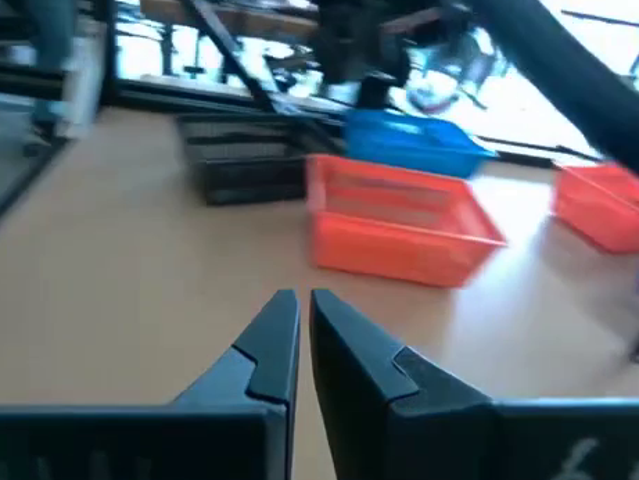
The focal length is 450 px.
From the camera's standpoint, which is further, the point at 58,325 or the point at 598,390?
the point at 598,390

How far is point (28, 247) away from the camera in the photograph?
12.81 inches

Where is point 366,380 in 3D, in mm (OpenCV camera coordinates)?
(7, 21, 68)

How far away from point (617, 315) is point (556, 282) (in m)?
0.05

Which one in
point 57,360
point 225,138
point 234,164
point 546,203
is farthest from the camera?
point 546,203

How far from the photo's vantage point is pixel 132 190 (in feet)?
1.39

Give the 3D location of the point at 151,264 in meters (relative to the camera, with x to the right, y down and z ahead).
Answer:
(-0.132, 0.019, 0.341)

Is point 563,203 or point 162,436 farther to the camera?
point 563,203

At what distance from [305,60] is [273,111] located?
178mm

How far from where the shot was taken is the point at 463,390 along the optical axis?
0.210ft

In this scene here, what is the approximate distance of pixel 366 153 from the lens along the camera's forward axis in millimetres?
548

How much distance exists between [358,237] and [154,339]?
17.0 centimetres

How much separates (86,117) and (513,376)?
512 millimetres

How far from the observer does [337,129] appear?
63.5cm

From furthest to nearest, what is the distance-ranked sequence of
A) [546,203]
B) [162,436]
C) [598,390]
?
[546,203] > [598,390] > [162,436]

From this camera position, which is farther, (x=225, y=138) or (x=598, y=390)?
(x=225, y=138)

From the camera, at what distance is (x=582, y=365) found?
14.00 inches

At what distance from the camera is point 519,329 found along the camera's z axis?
0.38 m

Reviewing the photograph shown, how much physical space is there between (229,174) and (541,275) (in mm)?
313

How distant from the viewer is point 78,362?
25.4 centimetres

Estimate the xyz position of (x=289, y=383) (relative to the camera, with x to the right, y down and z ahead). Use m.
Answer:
(-0.004, 0.020, 0.063)

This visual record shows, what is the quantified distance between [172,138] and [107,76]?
0.12m

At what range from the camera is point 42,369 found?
9.58 inches
